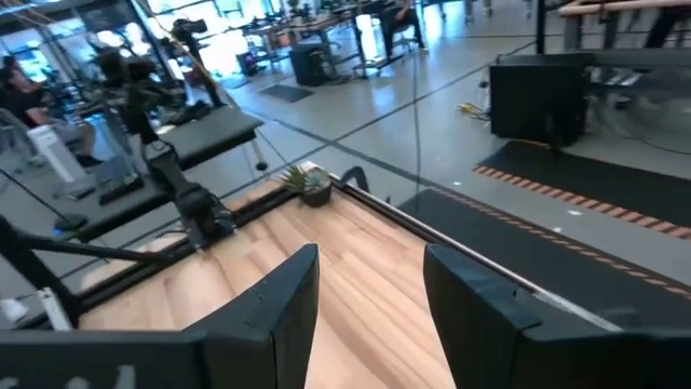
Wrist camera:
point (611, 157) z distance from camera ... 2.183 m.
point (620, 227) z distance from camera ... 1.720 m.
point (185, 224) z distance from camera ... 0.976 m.
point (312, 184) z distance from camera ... 0.941 m.
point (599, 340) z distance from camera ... 0.045 m.
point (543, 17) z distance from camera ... 2.721 m.
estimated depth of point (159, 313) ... 0.777 m.
